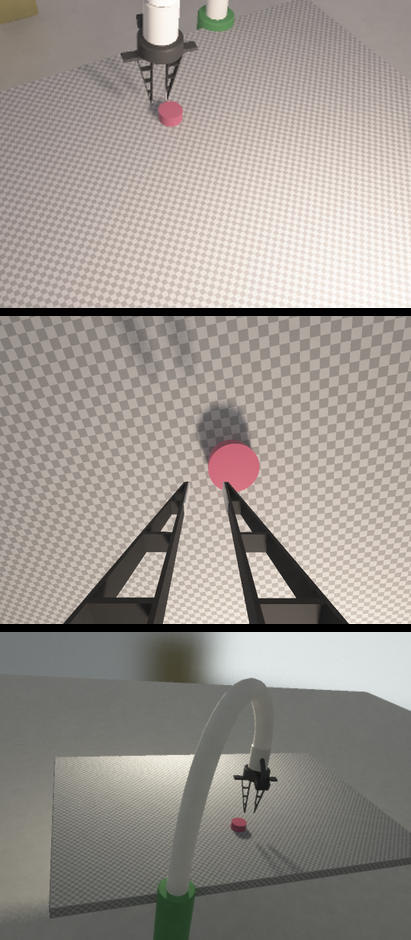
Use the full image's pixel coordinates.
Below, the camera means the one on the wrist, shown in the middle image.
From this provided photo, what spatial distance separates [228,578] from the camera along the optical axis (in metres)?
0.235

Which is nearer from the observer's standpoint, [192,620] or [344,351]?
[344,351]

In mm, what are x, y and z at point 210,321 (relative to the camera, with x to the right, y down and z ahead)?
(4, -122, 143)

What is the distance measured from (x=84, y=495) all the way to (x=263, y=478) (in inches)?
7.96

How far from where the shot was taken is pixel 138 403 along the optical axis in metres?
0.164

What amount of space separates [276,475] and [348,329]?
136 mm

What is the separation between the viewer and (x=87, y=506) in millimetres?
201

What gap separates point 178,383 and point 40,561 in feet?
0.944

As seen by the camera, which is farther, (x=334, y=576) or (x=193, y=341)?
(x=334, y=576)

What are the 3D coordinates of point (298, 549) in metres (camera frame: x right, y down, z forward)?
(0.116, 0.100, 0.217)

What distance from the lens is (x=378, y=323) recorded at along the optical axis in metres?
0.141

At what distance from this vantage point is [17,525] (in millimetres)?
211

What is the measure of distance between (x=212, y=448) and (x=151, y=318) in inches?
4.73

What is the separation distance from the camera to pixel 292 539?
0.212m

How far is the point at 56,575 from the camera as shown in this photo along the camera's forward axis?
0.779 feet

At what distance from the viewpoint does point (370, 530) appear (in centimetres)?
20.6

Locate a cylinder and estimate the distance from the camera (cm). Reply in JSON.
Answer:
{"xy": [233, 465], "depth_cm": 15.9}

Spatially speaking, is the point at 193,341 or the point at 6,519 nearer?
the point at 193,341
